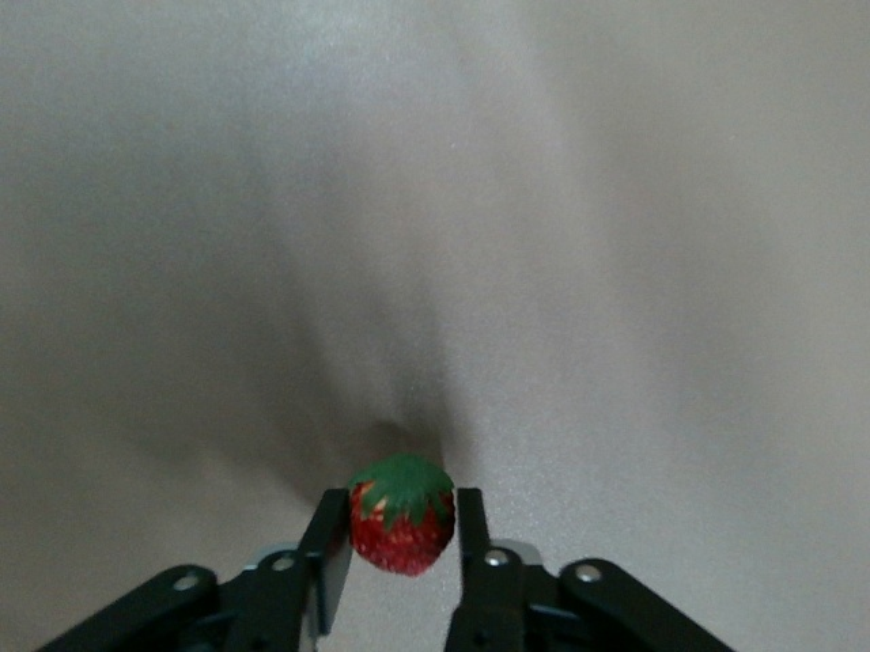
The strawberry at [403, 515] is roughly 29 millimetres across.
